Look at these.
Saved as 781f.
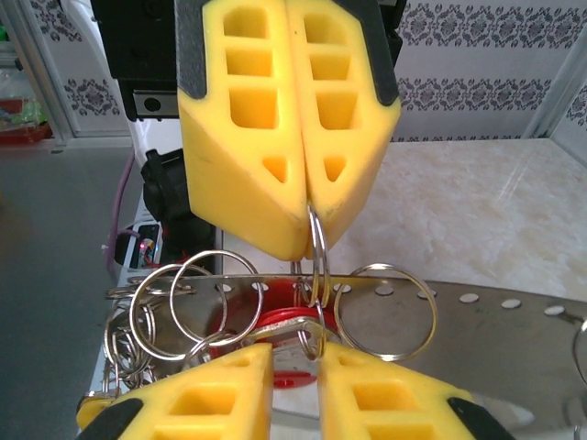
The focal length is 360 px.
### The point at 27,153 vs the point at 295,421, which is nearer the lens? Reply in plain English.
That's the point at 295,421.

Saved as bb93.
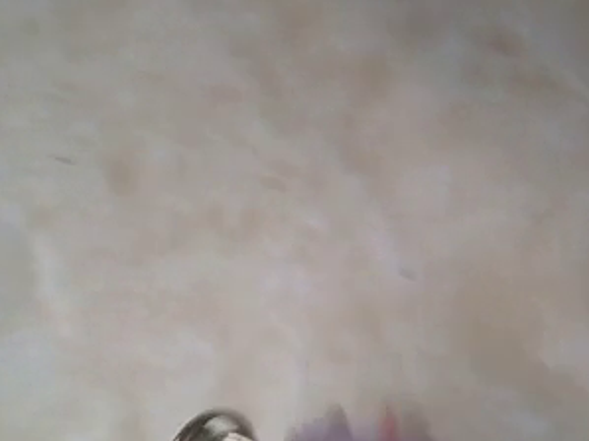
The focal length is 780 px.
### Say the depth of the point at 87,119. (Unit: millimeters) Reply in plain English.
353 millimeters, roughly.

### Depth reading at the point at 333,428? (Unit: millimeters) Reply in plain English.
254 millimeters.

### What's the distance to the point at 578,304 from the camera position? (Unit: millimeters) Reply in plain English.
Roughly 251 millimeters.

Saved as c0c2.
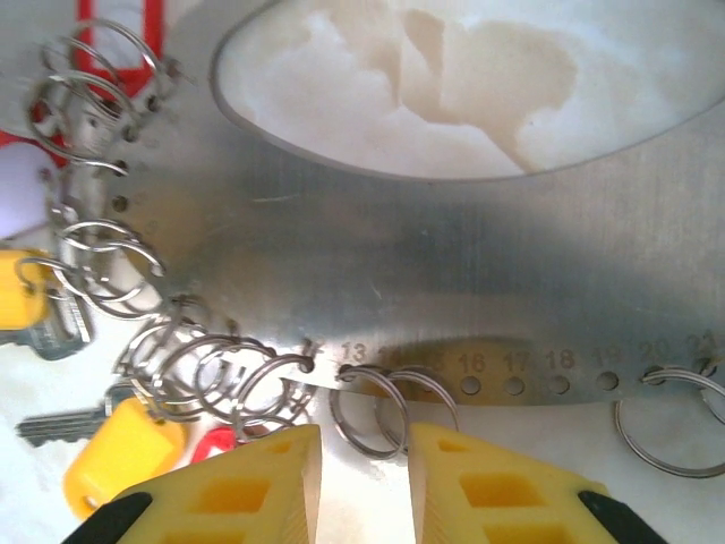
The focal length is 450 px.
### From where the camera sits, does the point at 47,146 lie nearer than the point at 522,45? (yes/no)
no

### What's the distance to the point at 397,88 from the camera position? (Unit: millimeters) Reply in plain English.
Somewhere near 102 millimeters.

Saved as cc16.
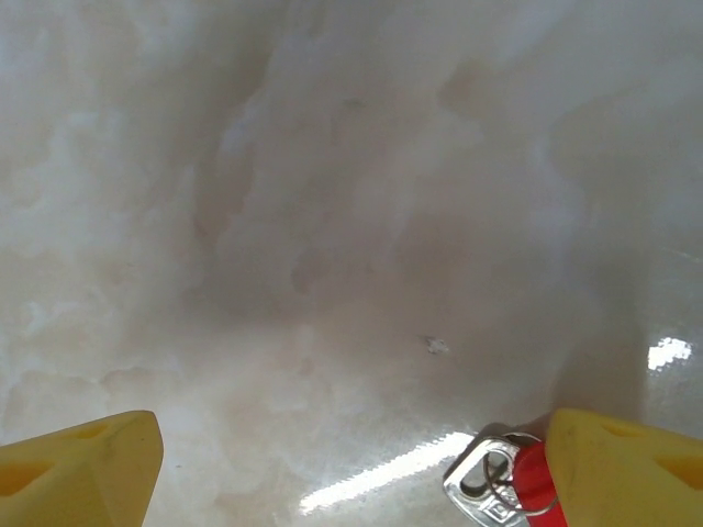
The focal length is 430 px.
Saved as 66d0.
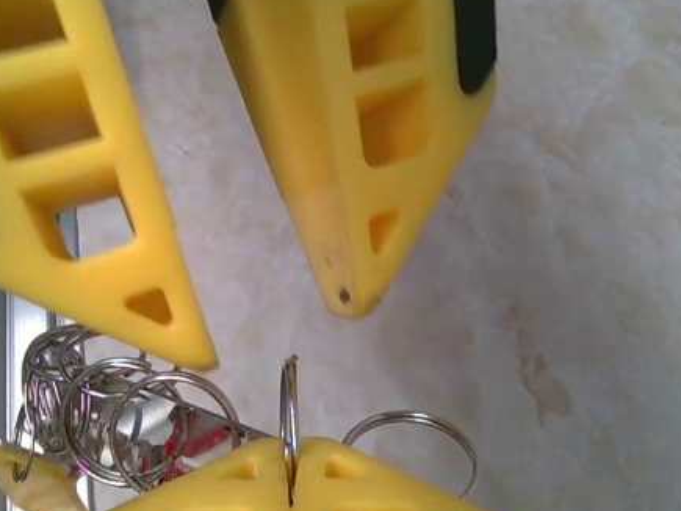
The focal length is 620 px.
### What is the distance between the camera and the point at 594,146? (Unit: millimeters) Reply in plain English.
Approximately 493 millimeters.

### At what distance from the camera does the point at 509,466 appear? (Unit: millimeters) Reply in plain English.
Looks like 375 millimeters.

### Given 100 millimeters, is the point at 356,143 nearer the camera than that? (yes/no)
yes

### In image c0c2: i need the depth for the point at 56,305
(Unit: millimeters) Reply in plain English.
Maybe 125 millimeters.

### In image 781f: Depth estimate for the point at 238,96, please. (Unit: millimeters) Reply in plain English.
I'd estimate 77 millimeters.

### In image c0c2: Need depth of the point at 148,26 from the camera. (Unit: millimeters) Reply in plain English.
About 111 millimeters from the camera.

